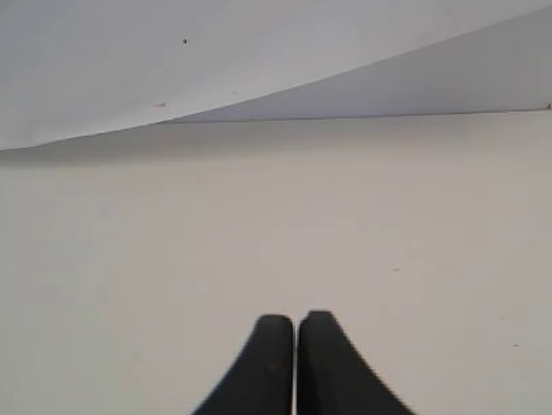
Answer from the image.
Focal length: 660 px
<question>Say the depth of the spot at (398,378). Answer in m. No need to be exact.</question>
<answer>About 0.37 m</answer>
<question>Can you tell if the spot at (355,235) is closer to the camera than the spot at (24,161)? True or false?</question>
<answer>True</answer>
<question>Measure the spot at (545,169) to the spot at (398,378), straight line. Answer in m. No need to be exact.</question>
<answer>About 0.28 m</answer>
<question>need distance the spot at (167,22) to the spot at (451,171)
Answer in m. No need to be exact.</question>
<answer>About 0.27 m</answer>
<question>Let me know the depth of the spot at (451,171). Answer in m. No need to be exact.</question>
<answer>About 0.56 m</answer>
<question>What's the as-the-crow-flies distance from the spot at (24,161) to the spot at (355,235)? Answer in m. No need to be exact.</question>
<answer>About 0.33 m</answer>
